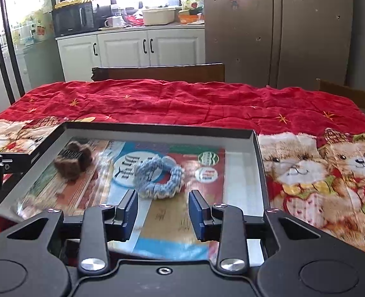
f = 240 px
Q: Which has the larger distance to the camera, point (76, 128) or the tray @ (257, 161)?
A: Point (76, 128).
Q: In this photo, does point (172, 147) lie less than 70cm from the point the shot was taken from?
A: Yes.
Q: Does point (326, 197) appear closer to the camera than point (70, 101) in this picture?
A: Yes.
Q: Which is closer to the camera if you compare point (308, 173) and point (271, 212)?
A: Point (271, 212).
Q: Looking at this photo, what's the depth of point (207, 189)?
A: Around 29.1cm.
Q: Any idea how far the tray @ (257, 161) is from point (271, 212)?
A: Around 22.0cm.
